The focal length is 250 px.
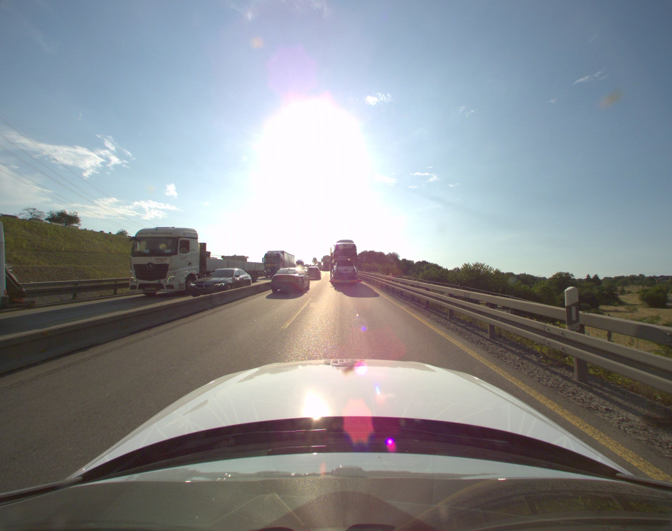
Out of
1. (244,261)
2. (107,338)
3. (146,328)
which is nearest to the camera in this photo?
(107,338)

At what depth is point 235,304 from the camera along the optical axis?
33.3 feet

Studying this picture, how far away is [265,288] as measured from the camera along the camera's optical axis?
16079mm

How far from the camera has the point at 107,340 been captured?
16.9ft

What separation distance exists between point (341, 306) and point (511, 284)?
177 ft

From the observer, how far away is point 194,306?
27.4 feet

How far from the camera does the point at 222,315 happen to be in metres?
7.89

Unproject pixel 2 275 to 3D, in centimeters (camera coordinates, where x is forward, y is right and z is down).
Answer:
(638, -858, 28)

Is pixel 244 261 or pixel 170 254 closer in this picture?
pixel 170 254

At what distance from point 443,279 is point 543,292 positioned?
56.4 feet

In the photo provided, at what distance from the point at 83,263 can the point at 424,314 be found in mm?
105984

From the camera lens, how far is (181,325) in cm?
666

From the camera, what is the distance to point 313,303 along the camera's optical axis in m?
10.4

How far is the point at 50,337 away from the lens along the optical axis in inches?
166

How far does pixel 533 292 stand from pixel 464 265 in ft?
49.9

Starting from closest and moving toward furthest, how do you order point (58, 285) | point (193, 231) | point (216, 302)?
point (216, 302) < point (58, 285) < point (193, 231)

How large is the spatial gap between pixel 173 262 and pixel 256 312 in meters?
7.48

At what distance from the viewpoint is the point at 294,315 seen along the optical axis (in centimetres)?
768

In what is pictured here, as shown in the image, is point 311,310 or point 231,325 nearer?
point 231,325

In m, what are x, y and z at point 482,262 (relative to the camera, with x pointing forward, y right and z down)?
(56.66, 31.85, -0.27)

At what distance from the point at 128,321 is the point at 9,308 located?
4.51 meters

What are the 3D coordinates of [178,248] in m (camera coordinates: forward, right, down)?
(13.08, -8.44, -0.78)

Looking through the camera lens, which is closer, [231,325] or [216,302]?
[231,325]
